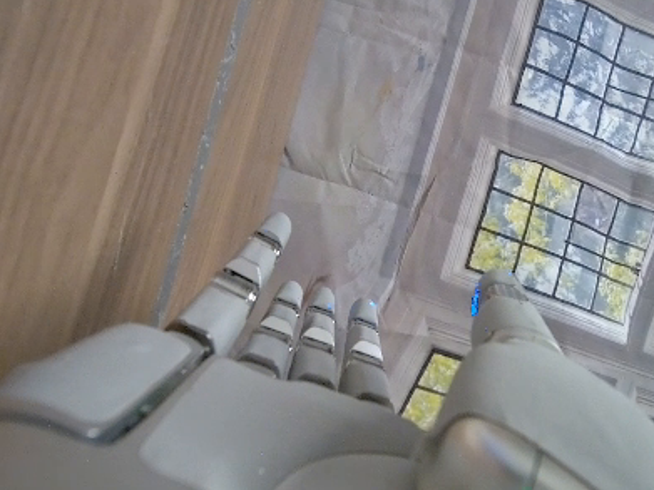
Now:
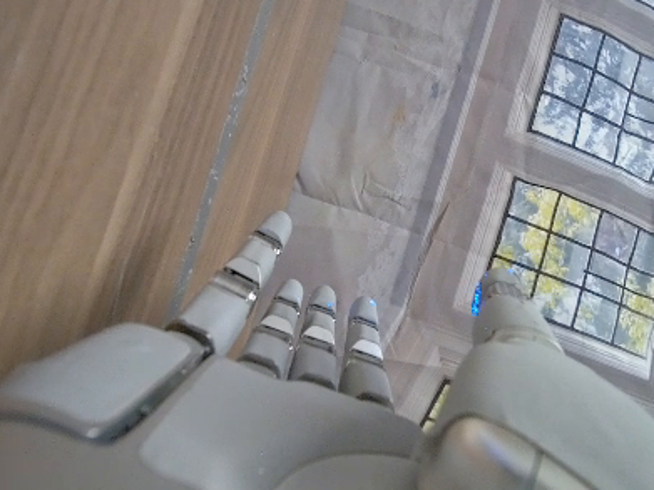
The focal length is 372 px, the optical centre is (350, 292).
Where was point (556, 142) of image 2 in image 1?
[539, 116]
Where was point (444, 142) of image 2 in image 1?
[430, 116]
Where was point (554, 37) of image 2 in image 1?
[537, 9]
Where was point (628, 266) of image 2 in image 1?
[607, 236]
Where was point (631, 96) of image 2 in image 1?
[613, 67]
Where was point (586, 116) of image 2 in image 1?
[569, 89]
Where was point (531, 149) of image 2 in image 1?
[514, 122]
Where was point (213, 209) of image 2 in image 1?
[205, 176]
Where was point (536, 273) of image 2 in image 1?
[519, 244]
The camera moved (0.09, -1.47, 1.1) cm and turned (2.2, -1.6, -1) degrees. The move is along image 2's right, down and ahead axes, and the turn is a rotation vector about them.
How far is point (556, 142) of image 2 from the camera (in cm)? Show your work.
In image 1: (539, 116)
Lens distortion: small, but non-square pixels can throw off triangulation
Depth by eye: about 52.8 cm
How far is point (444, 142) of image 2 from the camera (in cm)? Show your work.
In image 1: (430, 116)
Lens distortion: small, but non-square pixels can throw off triangulation
Depth by eye: about 52.3 cm
